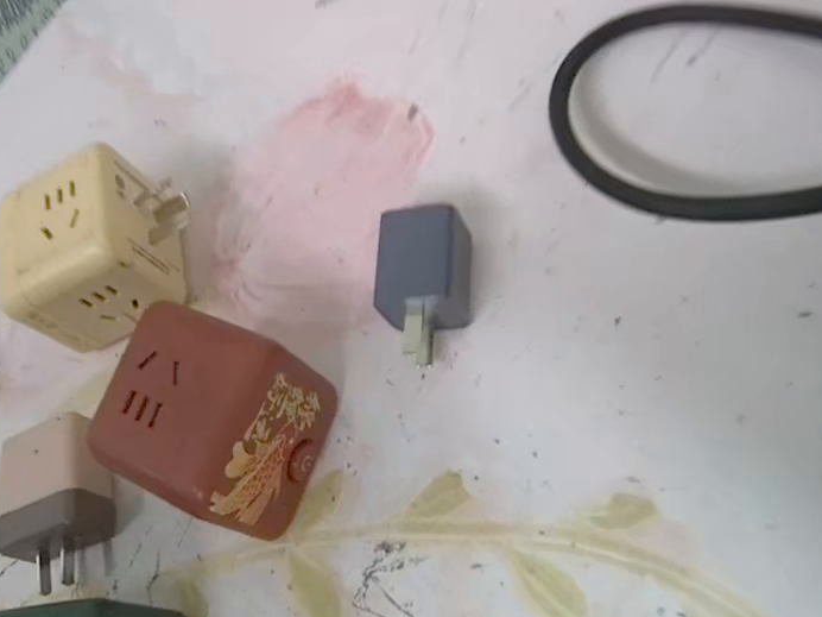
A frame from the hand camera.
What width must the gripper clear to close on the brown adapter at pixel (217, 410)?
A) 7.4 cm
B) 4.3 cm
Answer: A
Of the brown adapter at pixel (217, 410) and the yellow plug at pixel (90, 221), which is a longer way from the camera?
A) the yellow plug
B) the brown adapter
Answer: A
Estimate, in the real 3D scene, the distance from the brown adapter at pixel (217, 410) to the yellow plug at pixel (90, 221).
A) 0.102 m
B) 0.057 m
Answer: A
